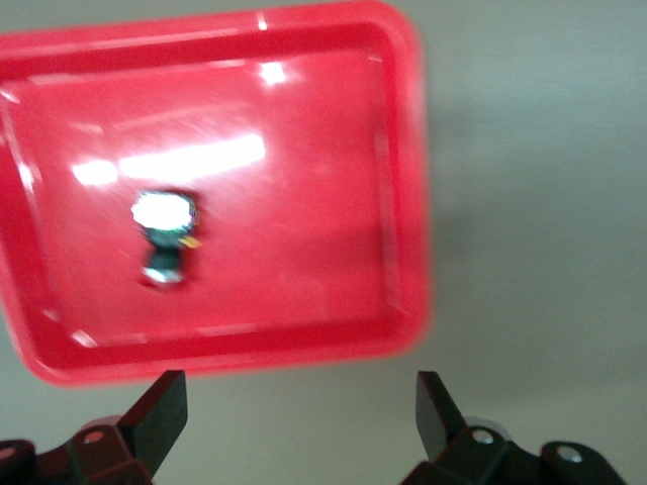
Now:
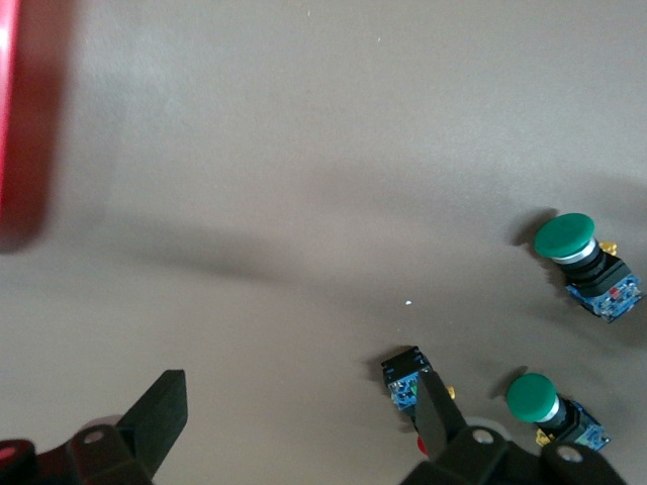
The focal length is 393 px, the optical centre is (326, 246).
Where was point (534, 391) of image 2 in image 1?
out of view
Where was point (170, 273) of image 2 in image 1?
[528, 305]
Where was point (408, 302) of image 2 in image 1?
out of view
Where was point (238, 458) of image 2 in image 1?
[608, 432]
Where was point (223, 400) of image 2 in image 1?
[587, 388]
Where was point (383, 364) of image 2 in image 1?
out of view
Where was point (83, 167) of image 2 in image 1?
[452, 252]
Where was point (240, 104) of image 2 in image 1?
[555, 161]
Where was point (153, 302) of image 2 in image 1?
[519, 332]
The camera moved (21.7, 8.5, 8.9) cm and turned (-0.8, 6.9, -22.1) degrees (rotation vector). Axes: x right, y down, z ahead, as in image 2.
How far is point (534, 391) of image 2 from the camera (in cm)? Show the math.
Match in image 1: out of view, so can't triangulate
Depth by eye ≈ 29.8 cm
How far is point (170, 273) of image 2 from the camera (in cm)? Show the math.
Match in image 1: (528, 305)
Lens distortion: small
Corrected for the turn = (528, 305) rotated by (0.8, -6.9, 22.1) degrees = (439, 356)
Disparity in x = 439 - 170 = 269 px
Pixels from centre = 439 - 326 = 113 px
Depth = (focal length · move right - pixels from centre · move ahead) / disparity = (393 · 21.7 - 113 · 8.9) / 269 = (8528.1 - 1005.7) / 269 = 7522.4 / 269 = 28.0 cm
